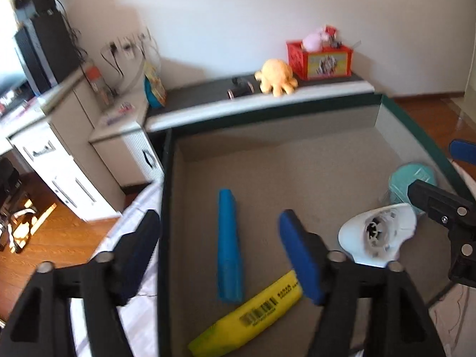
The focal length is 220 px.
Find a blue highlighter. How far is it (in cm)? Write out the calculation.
Position in the image: (229, 246)
Edge pixels: (217, 247), (239, 246)
Apparent size = sqrt((239 - 217)^2 + (247 - 246)^2) = 22 px
Real size: about 1.7 cm
Distance from the camera = focal length * real size / apparent size = 220 * 1.7 / 22 = 17.0 cm
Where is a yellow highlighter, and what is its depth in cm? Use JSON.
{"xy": [248, 317], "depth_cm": 12.0}
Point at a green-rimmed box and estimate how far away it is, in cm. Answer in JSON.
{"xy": [166, 207], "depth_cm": 16.9}
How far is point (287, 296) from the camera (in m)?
0.129
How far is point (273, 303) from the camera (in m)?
0.126
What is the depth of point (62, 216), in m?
1.158
